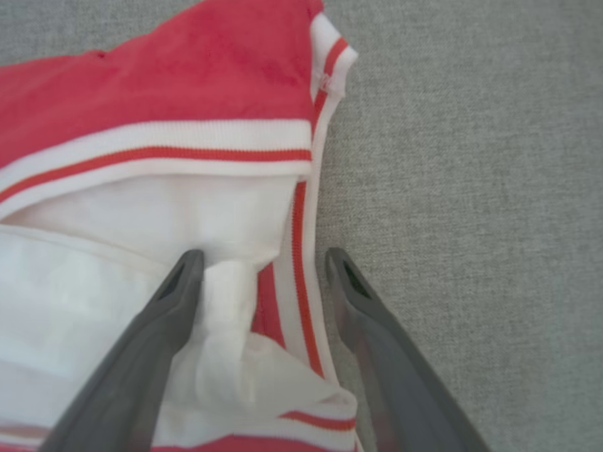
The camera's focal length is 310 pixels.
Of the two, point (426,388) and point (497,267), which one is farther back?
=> point (497,267)
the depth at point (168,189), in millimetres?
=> 95
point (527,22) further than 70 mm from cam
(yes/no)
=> Yes
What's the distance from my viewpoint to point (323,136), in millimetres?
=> 110
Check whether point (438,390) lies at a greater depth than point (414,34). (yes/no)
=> No
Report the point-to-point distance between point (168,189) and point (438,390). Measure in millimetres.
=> 90
